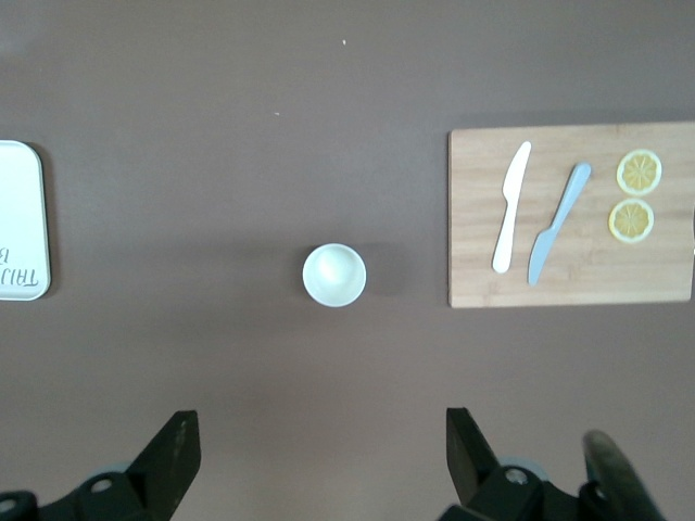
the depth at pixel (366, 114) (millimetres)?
Approximately 559 mm
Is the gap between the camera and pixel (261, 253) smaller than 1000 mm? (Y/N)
Y
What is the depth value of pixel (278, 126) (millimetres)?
Approximately 563 mm
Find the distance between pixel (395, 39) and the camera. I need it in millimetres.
Approximately 546 mm
